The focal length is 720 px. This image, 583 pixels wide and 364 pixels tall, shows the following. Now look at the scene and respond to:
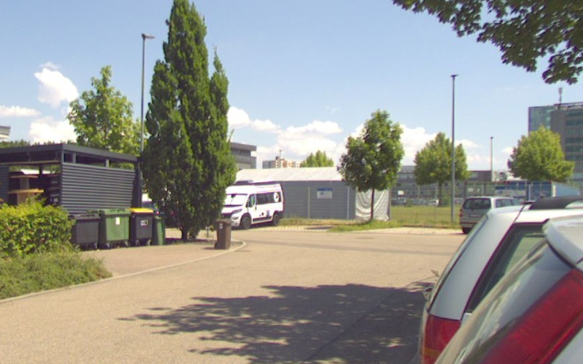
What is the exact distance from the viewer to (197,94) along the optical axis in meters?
26.1

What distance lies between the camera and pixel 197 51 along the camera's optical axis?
87.9 feet

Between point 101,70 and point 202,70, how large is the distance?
27.9 ft

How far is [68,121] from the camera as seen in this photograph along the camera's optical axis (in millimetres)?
33418

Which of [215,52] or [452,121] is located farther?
[452,121]

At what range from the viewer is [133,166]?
26108 mm

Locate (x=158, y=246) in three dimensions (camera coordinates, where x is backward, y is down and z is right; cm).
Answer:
(-2555, 226, -480)

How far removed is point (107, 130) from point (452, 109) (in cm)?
1821

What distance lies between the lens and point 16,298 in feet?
36.9

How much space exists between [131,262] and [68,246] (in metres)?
4.48

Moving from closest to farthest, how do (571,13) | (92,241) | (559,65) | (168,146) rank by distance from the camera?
(571,13) < (559,65) < (92,241) < (168,146)

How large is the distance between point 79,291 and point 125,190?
1341 cm

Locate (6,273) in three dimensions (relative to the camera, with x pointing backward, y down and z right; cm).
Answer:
(-1217, 161, -511)

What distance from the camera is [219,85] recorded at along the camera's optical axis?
26.5 metres

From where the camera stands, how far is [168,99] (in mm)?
26235

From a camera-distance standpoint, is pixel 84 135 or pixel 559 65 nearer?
pixel 559 65

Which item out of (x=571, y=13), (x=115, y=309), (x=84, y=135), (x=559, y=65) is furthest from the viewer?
(x=84, y=135)

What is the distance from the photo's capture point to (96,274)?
13.9 metres

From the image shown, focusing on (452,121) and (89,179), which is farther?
(452,121)

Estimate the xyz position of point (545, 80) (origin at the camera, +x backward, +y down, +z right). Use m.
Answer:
(-12.06, -1.52, 3.81)

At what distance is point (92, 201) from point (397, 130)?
788 inches

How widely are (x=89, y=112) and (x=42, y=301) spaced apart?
22.9 meters

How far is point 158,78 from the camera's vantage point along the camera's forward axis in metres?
26.6
